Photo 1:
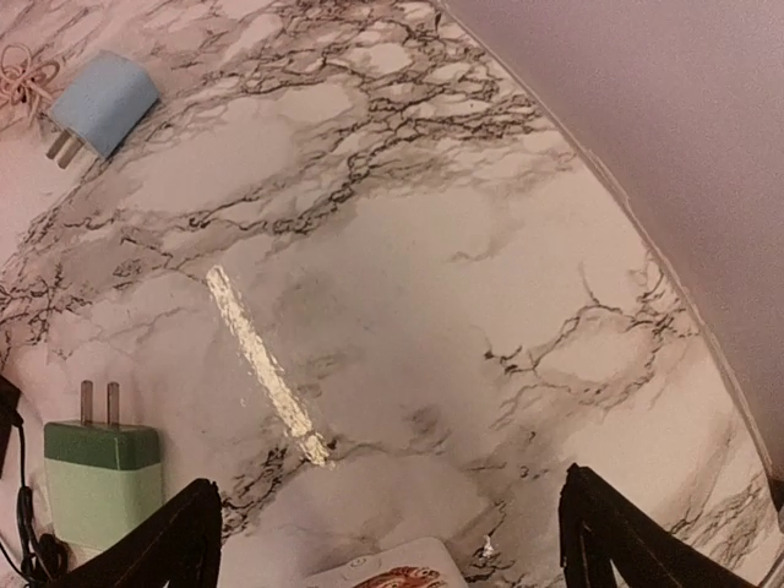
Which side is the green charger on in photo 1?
left
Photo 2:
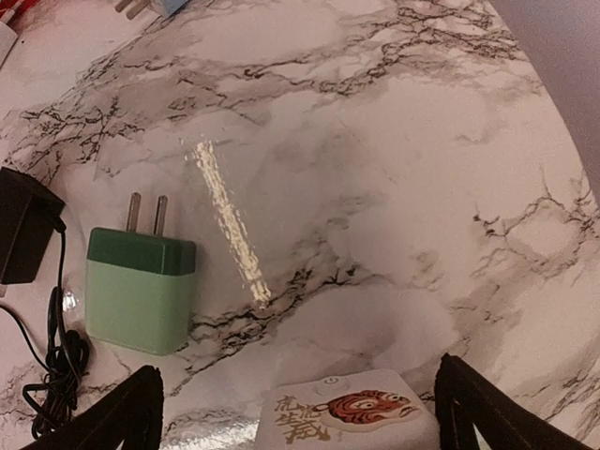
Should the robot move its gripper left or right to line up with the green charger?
left
